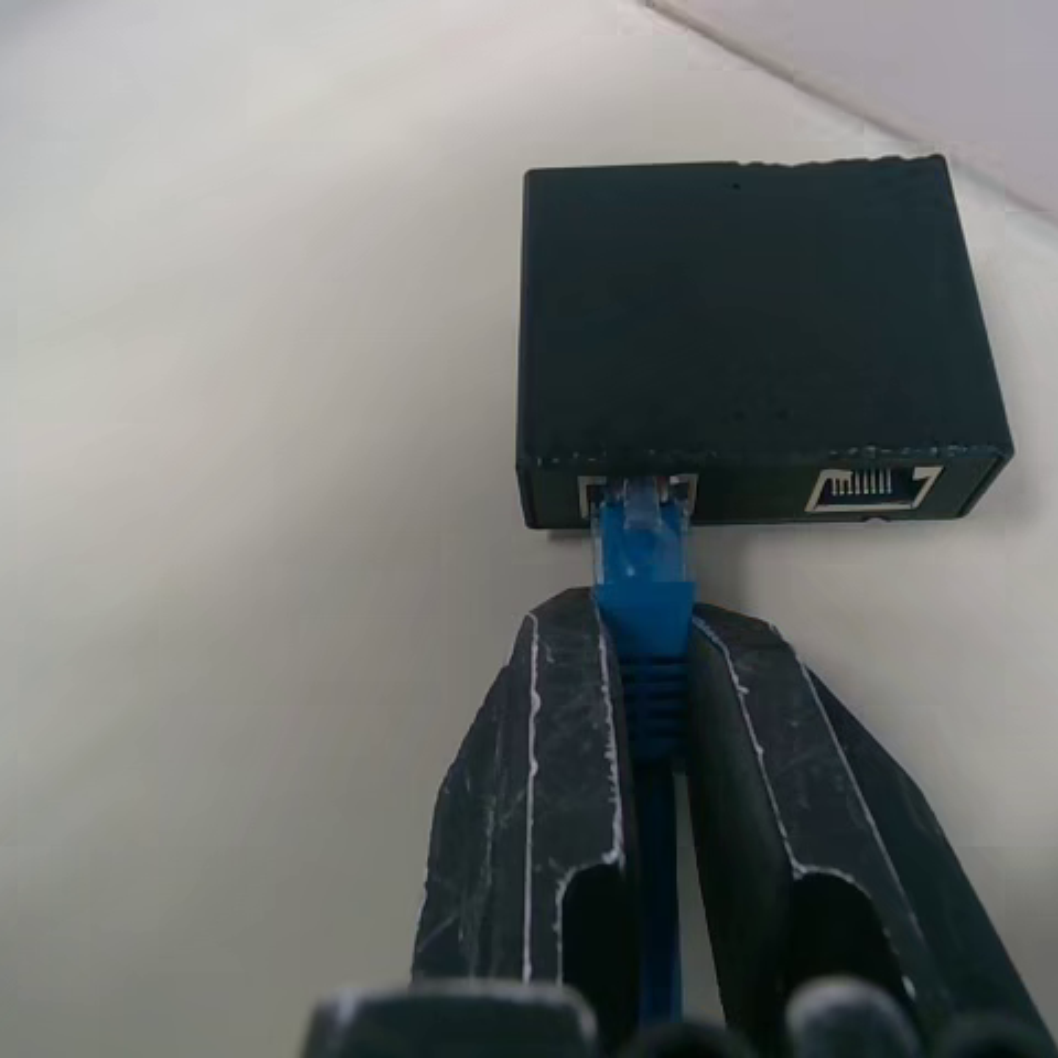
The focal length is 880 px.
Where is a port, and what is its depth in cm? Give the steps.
Position in the image: (878, 490)
Edge pixels: (811, 493), (930, 488)
Span in pixels = sqrt((930 - 811)**2 + (493 - 488)**2) = 119 px
True span ~ 1.4 cm
Distance from the camera = focal length * true span / span in pixels = 880 * 1.4 / 119 = 10.4 cm
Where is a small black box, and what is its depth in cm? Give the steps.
Position in the image: (761, 331)
Edge pixels: (521, 349), (986, 335)
Span in pixels = sqrt((986 - 521)**2 + (349 - 335)**2) = 465 px
True span ~ 5.6 cm
Distance from the camera = focal length * true span / span in pixels = 880 * 5.6 / 465 = 10.6 cm
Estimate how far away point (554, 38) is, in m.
0.168
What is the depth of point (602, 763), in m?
0.063
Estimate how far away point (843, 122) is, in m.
0.154
